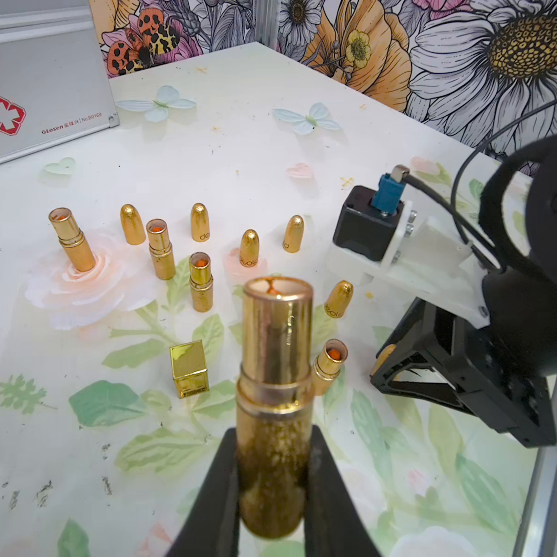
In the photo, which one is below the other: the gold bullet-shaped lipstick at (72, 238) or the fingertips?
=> the fingertips
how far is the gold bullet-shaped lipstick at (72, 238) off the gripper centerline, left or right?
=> 17.5 centimetres to the left
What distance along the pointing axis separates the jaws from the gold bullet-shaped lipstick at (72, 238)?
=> about 19.0 centimetres
